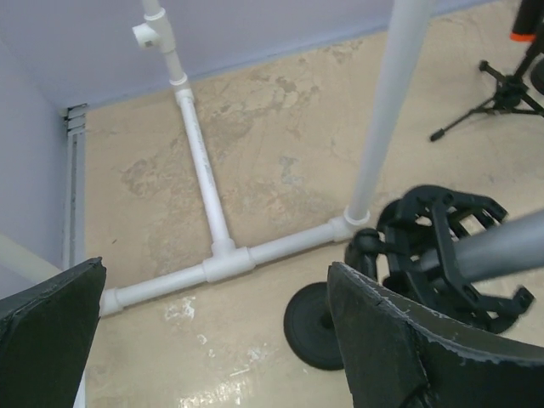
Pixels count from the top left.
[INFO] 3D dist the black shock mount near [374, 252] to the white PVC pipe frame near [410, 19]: 6 in.
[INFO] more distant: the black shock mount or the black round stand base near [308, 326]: The black round stand base.
